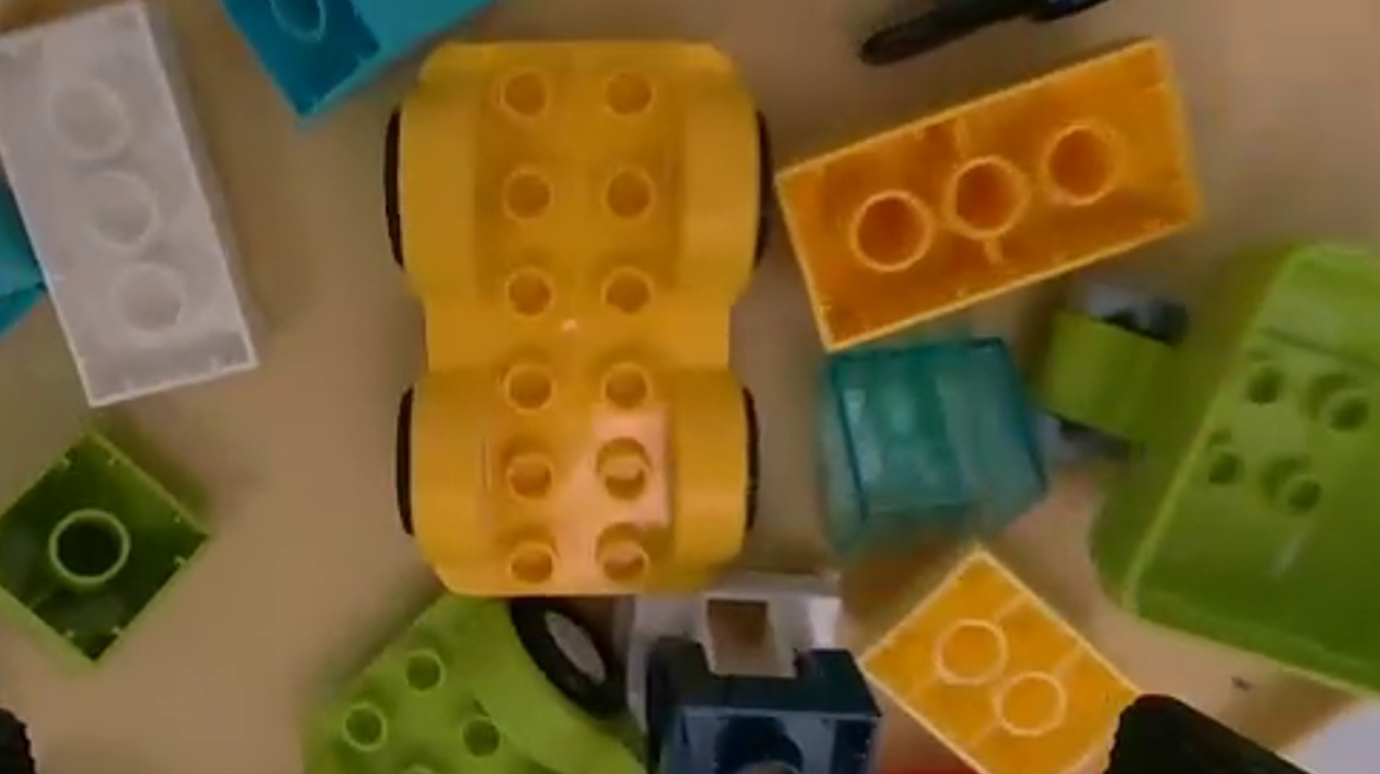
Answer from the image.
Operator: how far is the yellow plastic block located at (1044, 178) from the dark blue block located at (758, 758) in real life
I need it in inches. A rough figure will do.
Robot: 4 in
